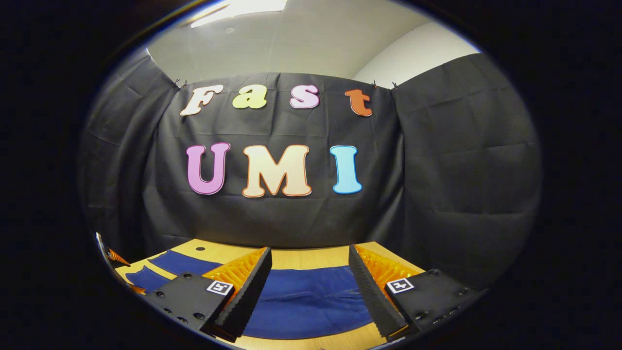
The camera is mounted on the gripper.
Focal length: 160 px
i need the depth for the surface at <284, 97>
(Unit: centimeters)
The surface at <284, 97> has a depth from the camera of 78.5 cm.
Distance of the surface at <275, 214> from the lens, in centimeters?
In camera coordinates, the surface at <275, 214> has a depth of 73.5 cm.
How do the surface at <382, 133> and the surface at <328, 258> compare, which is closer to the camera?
Of the surface at <382, 133> and the surface at <328, 258>, the camera is closer to the surface at <328, 258>.
